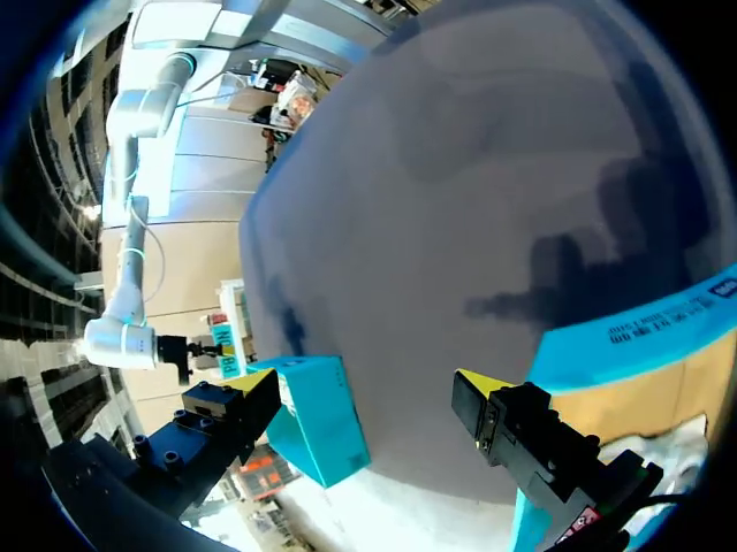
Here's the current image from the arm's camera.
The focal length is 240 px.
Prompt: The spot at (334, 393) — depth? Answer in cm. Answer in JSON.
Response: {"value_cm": 48.6}

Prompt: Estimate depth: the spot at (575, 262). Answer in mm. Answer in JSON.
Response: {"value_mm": 198}

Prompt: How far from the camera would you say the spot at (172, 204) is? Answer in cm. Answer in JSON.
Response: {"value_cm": 161.2}

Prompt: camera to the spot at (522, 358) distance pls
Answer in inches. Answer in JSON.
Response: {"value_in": 9.9}

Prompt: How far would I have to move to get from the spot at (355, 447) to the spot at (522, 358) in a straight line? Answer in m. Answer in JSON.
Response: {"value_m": 0.427}

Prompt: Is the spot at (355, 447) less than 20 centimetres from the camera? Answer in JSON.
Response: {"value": false}

